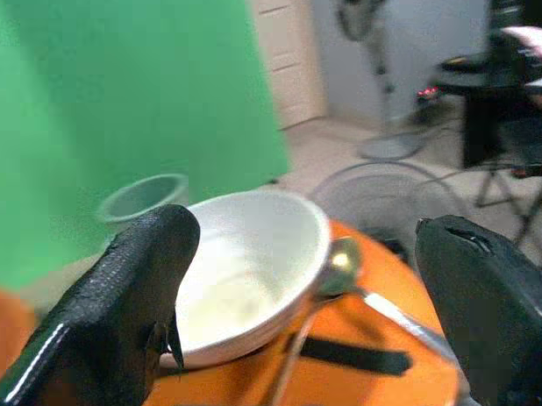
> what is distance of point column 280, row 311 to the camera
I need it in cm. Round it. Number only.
19
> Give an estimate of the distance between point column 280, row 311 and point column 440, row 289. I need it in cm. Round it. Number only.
12
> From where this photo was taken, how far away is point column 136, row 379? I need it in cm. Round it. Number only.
7
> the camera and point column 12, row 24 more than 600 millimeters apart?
No.
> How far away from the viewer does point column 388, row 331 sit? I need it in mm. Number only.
217
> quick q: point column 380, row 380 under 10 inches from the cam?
Yes.
